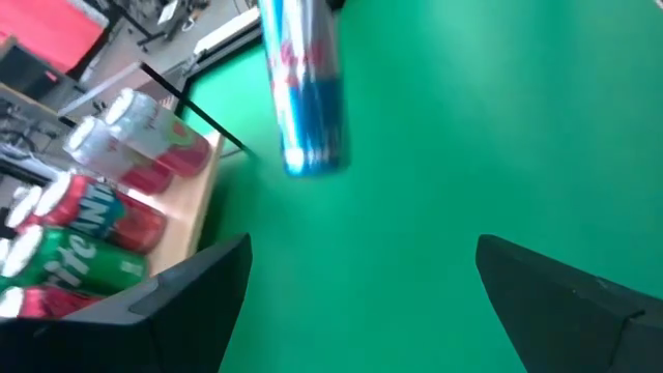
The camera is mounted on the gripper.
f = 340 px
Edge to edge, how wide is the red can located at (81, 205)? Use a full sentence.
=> The breadth of the red can located at (81, 205) is about 59 mm.
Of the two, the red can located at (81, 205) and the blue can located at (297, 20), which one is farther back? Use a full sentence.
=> Comparing the blue can located at (297, 20) and the red can located at (81, 205), the more distant object is the red can.
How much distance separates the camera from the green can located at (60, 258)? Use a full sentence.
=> The z-distance from the camera to the green can located at (60, 258) is 327 mm.
